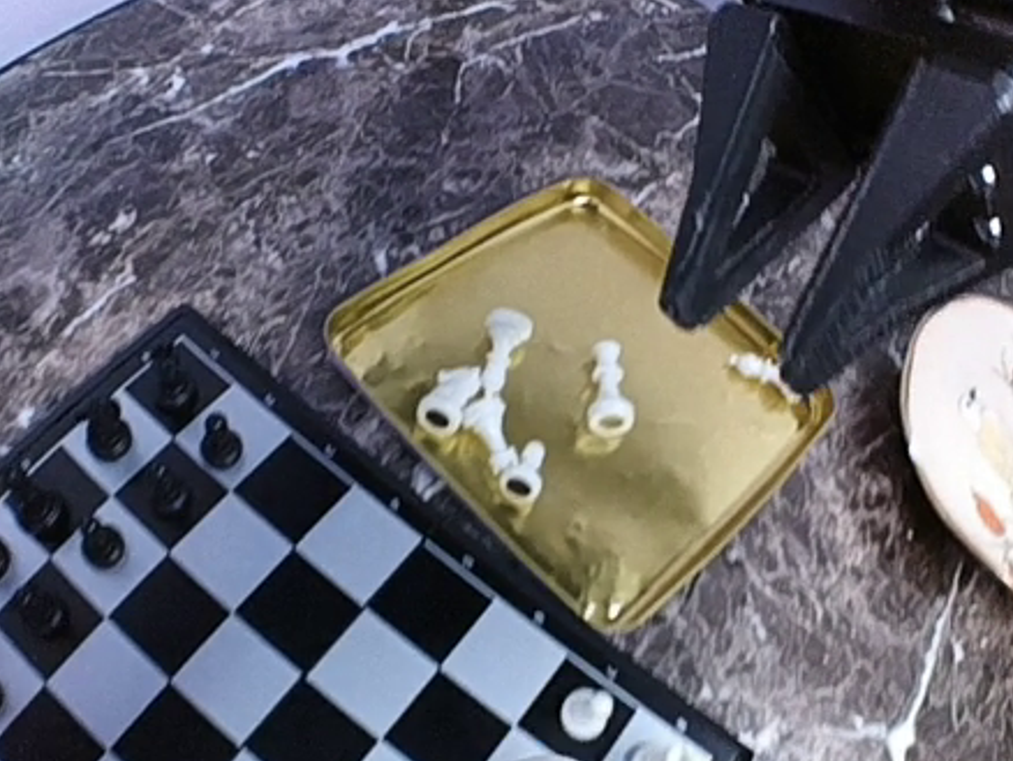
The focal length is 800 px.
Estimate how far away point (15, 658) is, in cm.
21.9
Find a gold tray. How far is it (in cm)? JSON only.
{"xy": [627, 521], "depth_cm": 31.6}
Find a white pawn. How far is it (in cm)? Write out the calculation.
Location: (611, 412)
Opposite edges: (610, 341), (610, 438)
Size in pixels = 438 - 341 = 97 px
Actual size ~ 4.3 cm
Depth = focal length * actual size / size in pixels = 800 * 4.3 / 97 = 35.5 cm
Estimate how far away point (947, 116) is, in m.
0.134
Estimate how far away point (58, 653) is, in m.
0.225
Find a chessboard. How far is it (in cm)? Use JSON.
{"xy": [186, 699], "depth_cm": 23.1}
